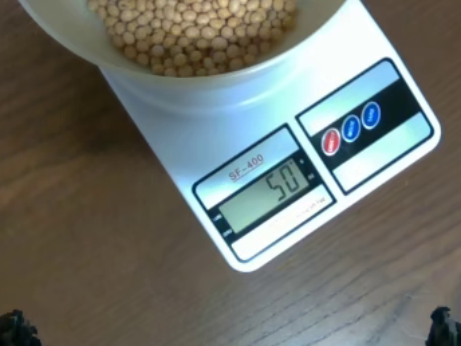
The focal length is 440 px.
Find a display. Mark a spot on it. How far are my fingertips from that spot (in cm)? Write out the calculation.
Where the fingertips would meet: at (230, 345), depth ≈ 9.5 cm
Display: at (283, 183), depth ≈ 25.4 cm
Ahead = object depth - fingertip depth = 25.4 - 9.5 = 15.9 cm
Right of the fingertips ≈ 2.9 cm
Down from the fingertips ≈ -3.8 cm
Straight-line distance = √(ahead² + right² + down²) = √(15.9² + 2.9² + (-3.8)²) = 16.6 cm
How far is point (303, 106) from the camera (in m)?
0.253
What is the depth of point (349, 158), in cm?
25.6
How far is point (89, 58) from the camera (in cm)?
17.1
